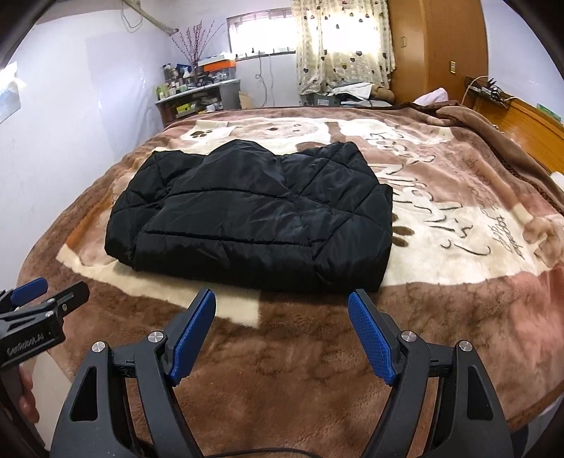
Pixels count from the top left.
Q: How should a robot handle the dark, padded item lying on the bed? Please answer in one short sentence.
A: It should grasp a fold of the fabric gently and lift slowly to avoid snagging or tearing it.
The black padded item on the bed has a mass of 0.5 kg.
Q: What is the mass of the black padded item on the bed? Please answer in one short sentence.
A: The black padded item has a mass of 0.5 kg.
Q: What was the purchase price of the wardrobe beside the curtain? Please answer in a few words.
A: Cannot be determined from the photo.
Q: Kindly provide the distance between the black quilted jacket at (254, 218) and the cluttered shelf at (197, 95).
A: 77.4 in
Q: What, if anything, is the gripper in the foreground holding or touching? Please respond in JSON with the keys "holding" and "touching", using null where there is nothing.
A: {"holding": null, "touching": null}
